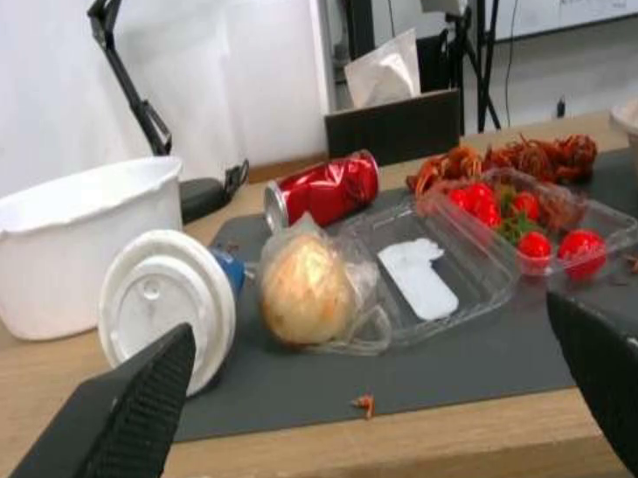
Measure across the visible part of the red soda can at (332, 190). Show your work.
True size ≈ 14.7 cm
Endpoints: (265, 213), (377, 176)
Size in pixels = √((377 − 265)² + (213 − 176)²) = 118 px
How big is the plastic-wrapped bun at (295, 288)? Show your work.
True size ≈ 6.9 cm
Endpoints: (260, 291), (351, 285)
Size in pixels = √((351 − 260)² + (291 − 285)²) = 91 px
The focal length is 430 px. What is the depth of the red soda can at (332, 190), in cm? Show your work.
Depth = focal length × true size ÷ size in pixels = 430 × 14.7 ÷ 118 = 53.6 cm
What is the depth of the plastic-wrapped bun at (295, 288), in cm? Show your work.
Depth = focal length × true size ÷ size in pixels = 430 × 6.9 ÷ 91 = 32.6 cm
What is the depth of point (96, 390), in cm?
8.6
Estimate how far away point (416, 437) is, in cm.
23.7
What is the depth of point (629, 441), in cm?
8.9
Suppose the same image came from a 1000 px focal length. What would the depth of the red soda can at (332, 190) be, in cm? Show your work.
Depth = focal length × true size ÷ size in pixels = 1000 × 14.7 ÷ 118 = 124.6 cm
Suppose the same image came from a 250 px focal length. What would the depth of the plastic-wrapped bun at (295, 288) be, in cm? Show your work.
Depth = focal length × true size ÷ size in pixels = 250 × 6.9 ÷ 91 = 19.0 cm
